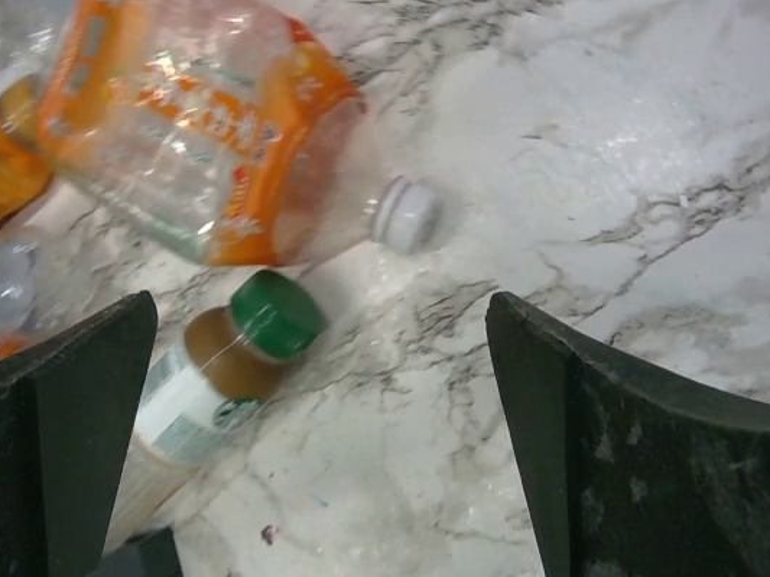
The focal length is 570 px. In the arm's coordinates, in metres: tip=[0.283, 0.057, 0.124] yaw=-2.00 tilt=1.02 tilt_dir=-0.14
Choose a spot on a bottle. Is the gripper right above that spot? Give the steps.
Bottle: at (5, 284)
Spot straight below the gripper: (442, 295)
Error right in the picture ≈ -0.216 m
Error up in the picture ≈ 0.008 m
Picture right, in the arm's axes = (cos(yaw), sin(yaw)) = (cos(-2.00), sin(-2.00)) = (-0.416, -0.909)
Picture up, in the arm's axes = (-sin(yaw), cos(yaw)) = (0.909, -0.416)
Move = error right * picture right + error up * picture up = -0.216 * (-0.416, -0.909) + 0.008 * (0.909, -0.416) = (0.097, 0.193) m
Goal = tip + move = (0.283, 0.057) + (0.097, 0.193) = (0.380, 0.250) m
Distance to move = sqrt(0.097^2 + 0.193^2) = 0.216 m
Lined up (within 0.02 m)? 0.216 >= 0.02, so no
